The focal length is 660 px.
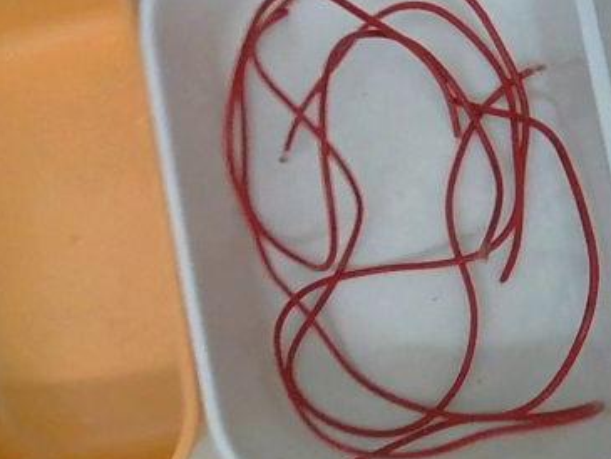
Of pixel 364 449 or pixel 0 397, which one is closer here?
pixel 364 449

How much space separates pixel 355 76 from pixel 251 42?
5.2 cm

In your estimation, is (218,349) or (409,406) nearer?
(218,349)

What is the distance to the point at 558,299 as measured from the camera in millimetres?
275

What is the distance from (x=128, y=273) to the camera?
328 millimetres

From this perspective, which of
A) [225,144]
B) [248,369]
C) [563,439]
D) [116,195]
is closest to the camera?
[563,439]

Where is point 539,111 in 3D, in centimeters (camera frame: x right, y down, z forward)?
(9.9, -5.0, 27.8)

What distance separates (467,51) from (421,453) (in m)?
0.177

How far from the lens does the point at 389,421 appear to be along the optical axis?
11.55 inches

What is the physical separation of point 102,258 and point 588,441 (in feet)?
0.774

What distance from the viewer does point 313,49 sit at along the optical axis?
308mm

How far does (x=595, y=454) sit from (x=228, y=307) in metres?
0.151

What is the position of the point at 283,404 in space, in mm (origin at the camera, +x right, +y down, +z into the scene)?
(-10, 81, 300)

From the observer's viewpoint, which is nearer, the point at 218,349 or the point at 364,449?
the point at 218,349

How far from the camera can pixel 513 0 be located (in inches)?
11.10

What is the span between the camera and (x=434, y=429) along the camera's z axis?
285 mm

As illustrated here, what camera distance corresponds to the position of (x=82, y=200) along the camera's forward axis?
1.102 ft

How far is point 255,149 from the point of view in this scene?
313 mm

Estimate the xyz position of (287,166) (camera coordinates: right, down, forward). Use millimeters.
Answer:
(-8, -29, 309)

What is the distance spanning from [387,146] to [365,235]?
4.1 cm

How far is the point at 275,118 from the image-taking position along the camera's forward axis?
1.021ft

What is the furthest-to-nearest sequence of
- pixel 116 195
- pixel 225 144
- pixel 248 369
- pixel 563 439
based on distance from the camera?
1. pixel 116 195
2. pixel 225 144
3. pixel 248 369
4. pixel 563 439

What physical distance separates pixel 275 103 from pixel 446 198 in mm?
91
